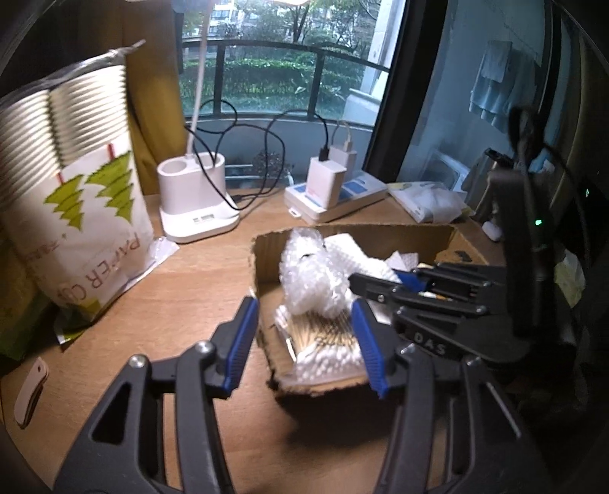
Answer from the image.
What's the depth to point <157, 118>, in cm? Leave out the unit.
22.1
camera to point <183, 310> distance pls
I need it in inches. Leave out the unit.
7.6
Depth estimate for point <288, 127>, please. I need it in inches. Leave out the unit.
62.2
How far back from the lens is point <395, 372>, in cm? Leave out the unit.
7.0
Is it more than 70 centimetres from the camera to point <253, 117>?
yes
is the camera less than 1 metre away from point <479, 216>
yes
